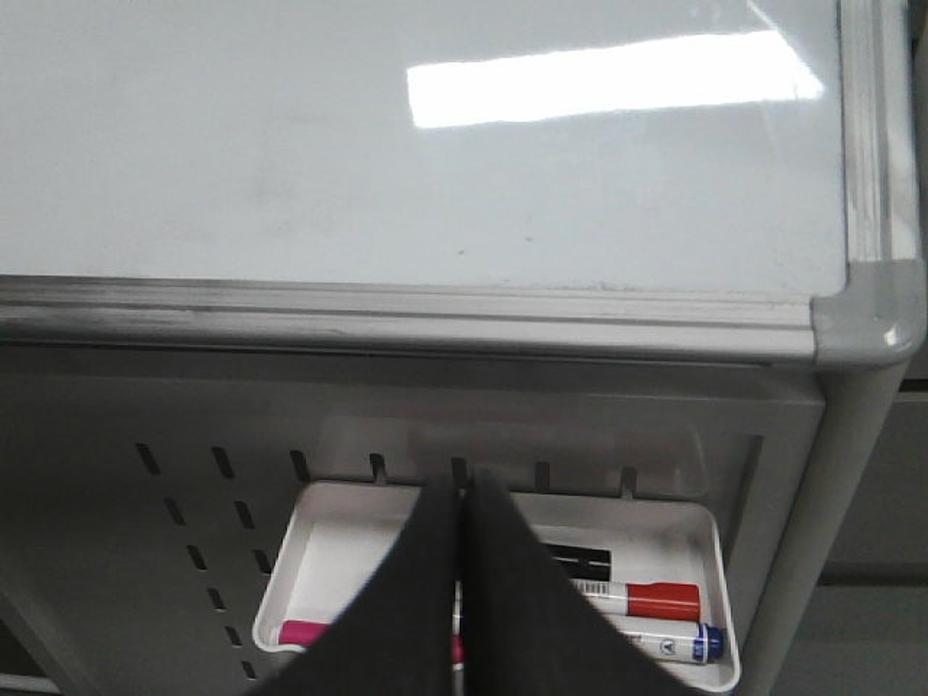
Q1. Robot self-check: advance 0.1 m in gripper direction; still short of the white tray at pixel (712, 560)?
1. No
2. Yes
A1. 2

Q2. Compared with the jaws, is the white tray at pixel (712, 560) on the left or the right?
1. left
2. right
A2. 2

